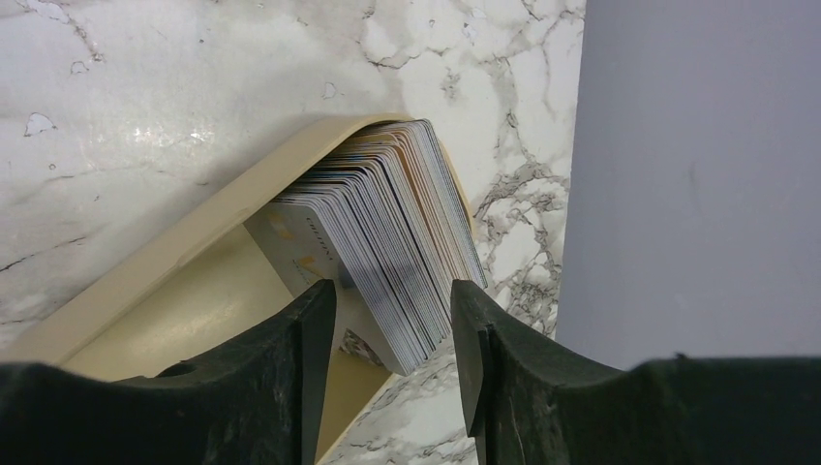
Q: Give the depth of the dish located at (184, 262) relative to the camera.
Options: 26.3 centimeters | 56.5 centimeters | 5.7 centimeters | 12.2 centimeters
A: 12.2 centimeters
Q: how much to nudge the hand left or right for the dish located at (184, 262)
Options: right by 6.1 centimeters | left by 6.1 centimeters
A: left by 6.1 centimeters
